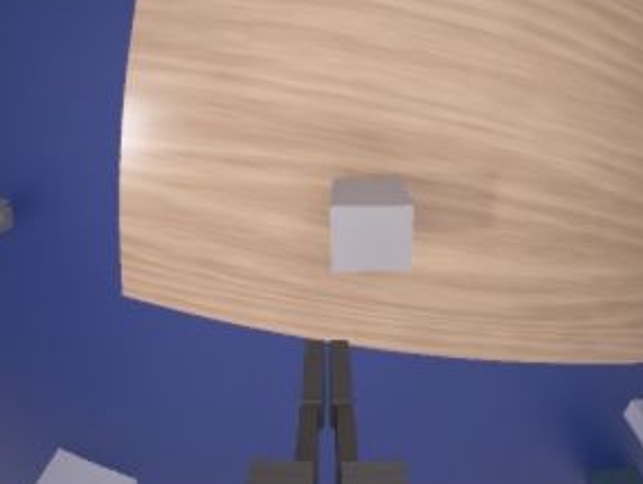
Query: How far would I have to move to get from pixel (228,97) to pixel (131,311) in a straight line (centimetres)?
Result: 120.9 cm
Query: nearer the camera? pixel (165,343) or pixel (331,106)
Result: pixel (331,106)
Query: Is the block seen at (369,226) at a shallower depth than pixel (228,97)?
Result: yes
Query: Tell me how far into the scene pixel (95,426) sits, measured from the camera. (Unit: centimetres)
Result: 165.4 cm
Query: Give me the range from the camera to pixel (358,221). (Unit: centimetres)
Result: 30.1 cm
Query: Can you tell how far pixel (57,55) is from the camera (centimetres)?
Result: 99.4 cm
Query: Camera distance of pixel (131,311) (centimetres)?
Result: 133.5 cm
